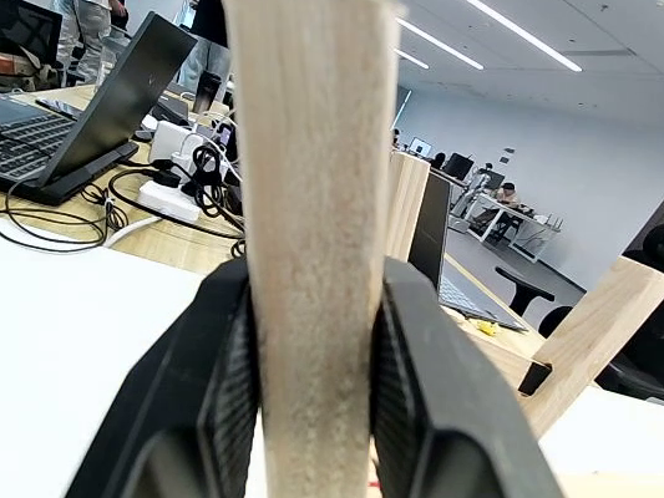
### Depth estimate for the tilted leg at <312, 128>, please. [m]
The depth is 0.061 m.

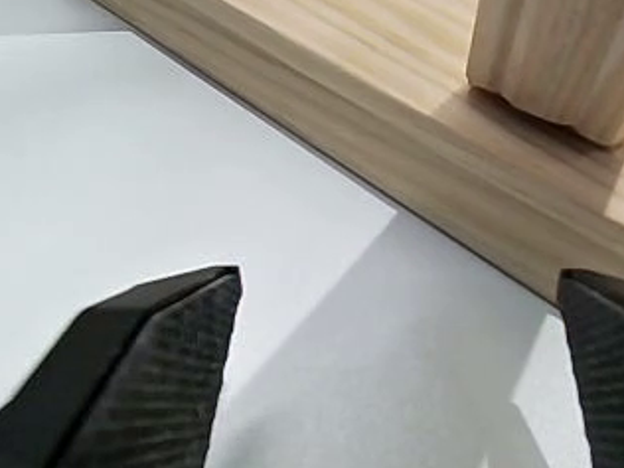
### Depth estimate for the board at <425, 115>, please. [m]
The depth is 0.136 m.

